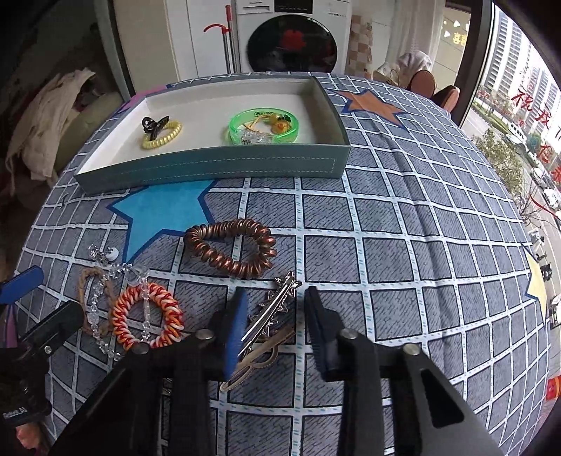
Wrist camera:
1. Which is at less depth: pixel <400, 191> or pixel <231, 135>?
Pixel <400, 191> is nearer.
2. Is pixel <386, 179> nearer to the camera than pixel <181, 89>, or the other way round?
Pixel <386, 179>, it seems.
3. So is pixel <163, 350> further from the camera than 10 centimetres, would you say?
no
